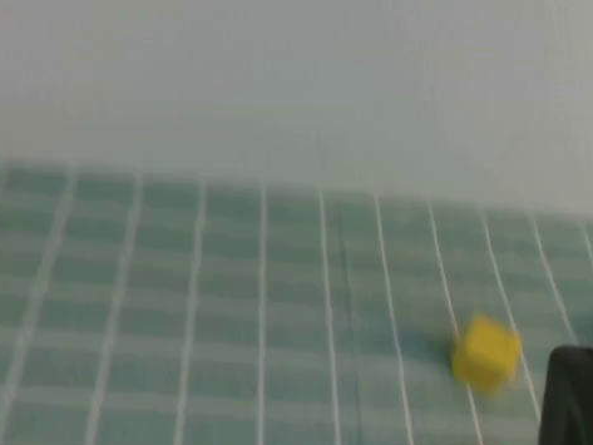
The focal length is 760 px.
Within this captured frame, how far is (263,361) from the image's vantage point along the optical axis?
1.782 feet

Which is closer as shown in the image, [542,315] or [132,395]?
[132,395]

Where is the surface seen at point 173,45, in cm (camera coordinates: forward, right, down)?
(57.4, -9.2, -13.3)

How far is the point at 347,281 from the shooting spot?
0.624m

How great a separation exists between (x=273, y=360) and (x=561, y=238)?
0.337 meters

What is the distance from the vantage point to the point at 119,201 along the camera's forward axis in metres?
0.629

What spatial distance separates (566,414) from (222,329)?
18.29 inches

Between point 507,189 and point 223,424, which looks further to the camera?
point 507,189

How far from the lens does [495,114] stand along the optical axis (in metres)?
0.637

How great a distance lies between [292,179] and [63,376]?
0.267 meters

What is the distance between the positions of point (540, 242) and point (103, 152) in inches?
16.06

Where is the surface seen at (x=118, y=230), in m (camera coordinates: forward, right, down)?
(0.607, -0.140, 0.006)

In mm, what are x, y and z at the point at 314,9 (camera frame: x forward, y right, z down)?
(557, 13, -157)

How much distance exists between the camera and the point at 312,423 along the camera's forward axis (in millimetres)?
513

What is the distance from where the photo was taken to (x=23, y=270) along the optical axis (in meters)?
0.557

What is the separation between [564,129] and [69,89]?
16.17 inches

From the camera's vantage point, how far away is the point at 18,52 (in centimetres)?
57.1

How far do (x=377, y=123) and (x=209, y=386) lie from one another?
0.853ft

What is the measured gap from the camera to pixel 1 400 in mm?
474

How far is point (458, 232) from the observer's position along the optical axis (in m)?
0.702

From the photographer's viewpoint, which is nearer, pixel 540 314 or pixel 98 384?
pixel 98 384
